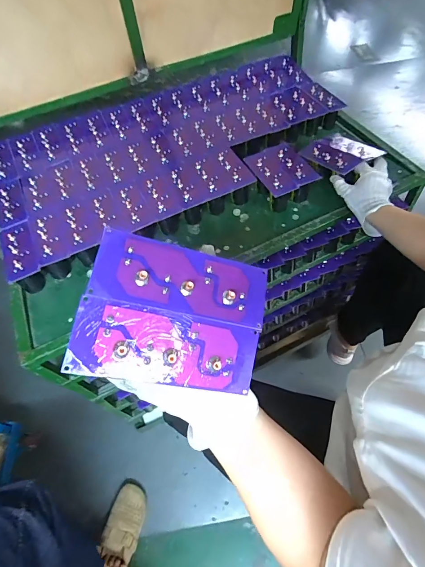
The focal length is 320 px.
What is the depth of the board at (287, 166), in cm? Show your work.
Edge pixels: (243, 159), (321, 178)
Real size ≈ 16.4 cm
Size in pixels = √((321 − 243)² + (178 − 159)²) = 80 px
Depth = focal length × real size ÷ size in pixels = 320 × 16.4 ÷ 80 = 65.6 cm
